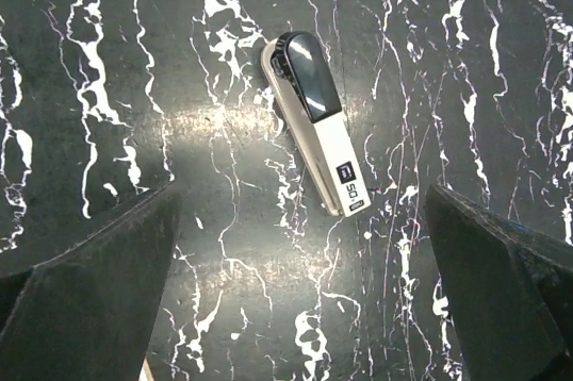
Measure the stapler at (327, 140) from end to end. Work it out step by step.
Real span ≈ 14.5 cm
Opposite edges: (281, 36), (359, 211)
Span in the image = √((359 − 281)² + (211 − 36)²) = 192 px
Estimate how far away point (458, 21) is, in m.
0.39
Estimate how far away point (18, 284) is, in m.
0.07
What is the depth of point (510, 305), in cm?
9.1
